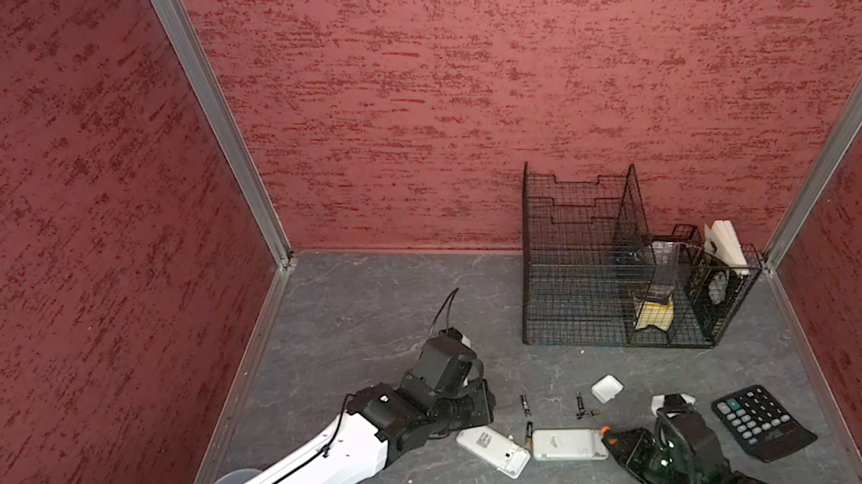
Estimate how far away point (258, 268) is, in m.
1.18
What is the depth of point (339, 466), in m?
0.51
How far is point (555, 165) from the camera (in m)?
1.08
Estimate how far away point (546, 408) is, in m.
0.98
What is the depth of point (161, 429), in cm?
83.9
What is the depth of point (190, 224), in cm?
91.6
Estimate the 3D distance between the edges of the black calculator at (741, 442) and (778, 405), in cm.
11.0
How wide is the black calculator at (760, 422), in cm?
14.2
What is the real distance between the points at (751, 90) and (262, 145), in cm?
96.5
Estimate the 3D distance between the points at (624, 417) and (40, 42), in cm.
101.1
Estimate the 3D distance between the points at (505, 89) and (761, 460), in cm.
80.0
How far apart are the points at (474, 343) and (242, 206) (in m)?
0.58
